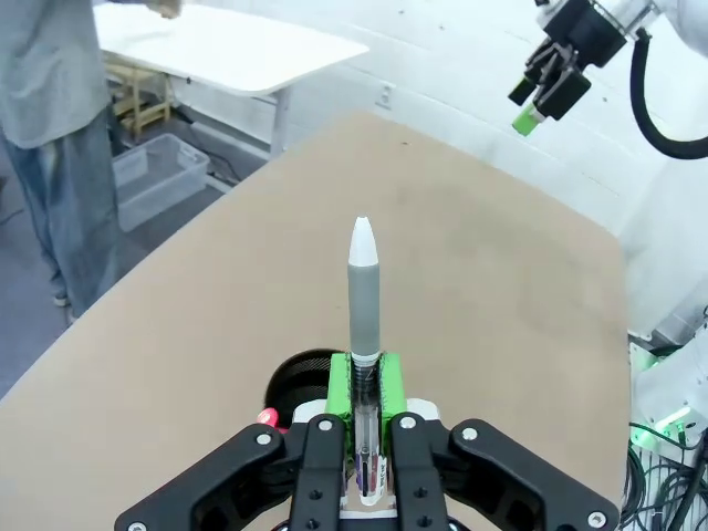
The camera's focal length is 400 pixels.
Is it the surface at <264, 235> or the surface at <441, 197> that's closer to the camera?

surface at <264, 235>

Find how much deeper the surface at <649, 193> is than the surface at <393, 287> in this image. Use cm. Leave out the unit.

85.5

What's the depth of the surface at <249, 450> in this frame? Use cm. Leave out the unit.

9.0

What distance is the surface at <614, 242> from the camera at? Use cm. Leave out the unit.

64.5

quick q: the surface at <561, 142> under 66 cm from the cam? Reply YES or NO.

NO

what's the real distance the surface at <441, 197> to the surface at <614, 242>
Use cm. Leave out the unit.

36.8

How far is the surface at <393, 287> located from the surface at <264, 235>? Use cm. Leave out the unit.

16.0

